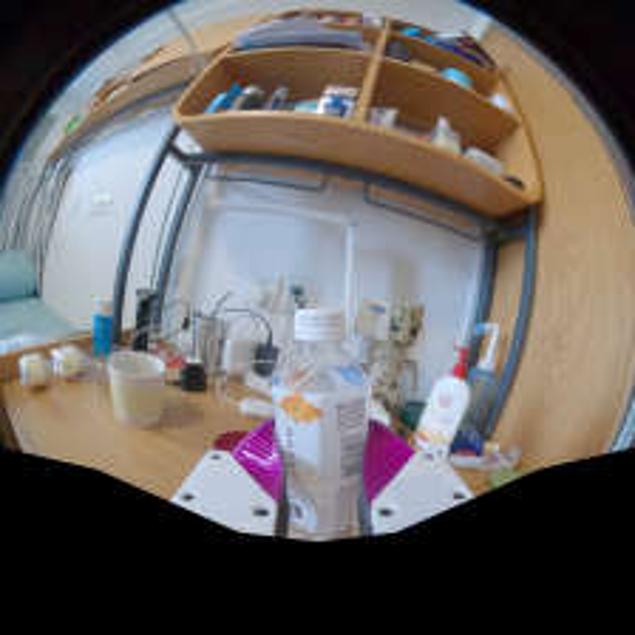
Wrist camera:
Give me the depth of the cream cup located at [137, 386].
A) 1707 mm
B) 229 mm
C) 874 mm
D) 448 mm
B
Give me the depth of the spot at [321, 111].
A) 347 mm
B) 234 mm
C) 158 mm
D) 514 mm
A
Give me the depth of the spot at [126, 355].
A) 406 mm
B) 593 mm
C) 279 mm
C
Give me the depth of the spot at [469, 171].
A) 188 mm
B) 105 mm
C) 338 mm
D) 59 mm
C
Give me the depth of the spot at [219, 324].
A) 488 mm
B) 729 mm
A
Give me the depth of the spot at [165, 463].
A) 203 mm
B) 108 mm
A
